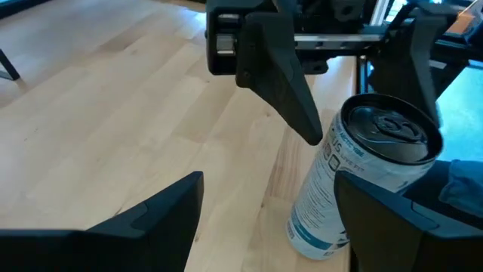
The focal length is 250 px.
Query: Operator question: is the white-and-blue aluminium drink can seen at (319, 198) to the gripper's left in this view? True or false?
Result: false
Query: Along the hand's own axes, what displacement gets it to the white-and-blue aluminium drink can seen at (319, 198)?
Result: right by 4.4 centimeters / down by 4.4 centimeters / forward by 5.2 centimeters
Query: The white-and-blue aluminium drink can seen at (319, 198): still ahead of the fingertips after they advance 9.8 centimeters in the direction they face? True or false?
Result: false
